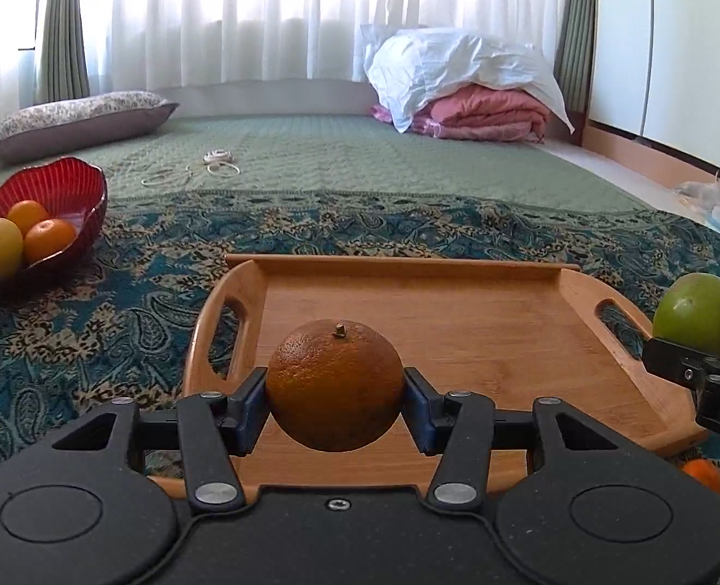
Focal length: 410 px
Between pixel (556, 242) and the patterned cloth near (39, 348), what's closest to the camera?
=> the patterned cloth near (39, 348)
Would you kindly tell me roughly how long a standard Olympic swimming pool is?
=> A standard Olympic swimming pool is 50 metres long.
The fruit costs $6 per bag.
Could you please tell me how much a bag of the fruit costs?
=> $6 per bag
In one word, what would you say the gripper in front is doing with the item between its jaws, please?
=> Holding
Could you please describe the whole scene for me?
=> A black gripper holds a round orange fruit in front of a wooden tray, which rests on a dark paisley cloth on a bed. A red bowl of fruit is on the left, and a green fruit is at the right edge beside another black gripper part. Behind them are a green quilted bedspread, cushions, folded pink bedding and white curtains.
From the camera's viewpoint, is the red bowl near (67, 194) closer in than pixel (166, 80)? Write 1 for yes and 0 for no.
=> 1
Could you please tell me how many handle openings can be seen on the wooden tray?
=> There are two handle openings on the tray.
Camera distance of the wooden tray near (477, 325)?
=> approximately 34.0 cm
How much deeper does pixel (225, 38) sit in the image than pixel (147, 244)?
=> approximately 90.2 cm
